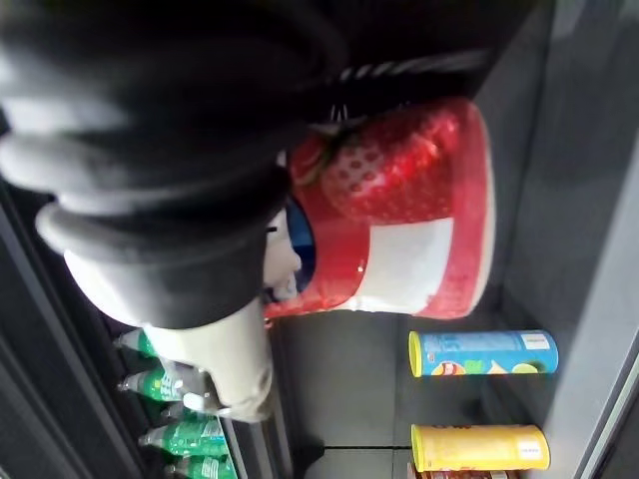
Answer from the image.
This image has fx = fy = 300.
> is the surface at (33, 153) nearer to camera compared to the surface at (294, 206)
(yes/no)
yes
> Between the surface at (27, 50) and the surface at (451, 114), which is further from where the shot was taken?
the surface at (451, 114)
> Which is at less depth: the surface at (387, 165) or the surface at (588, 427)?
the surface at (387, 165)
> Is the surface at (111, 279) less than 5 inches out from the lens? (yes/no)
yes
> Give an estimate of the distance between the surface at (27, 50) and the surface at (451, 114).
3.7 inches
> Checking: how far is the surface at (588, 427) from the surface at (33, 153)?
20.0 inches
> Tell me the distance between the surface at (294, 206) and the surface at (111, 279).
1.8 inches
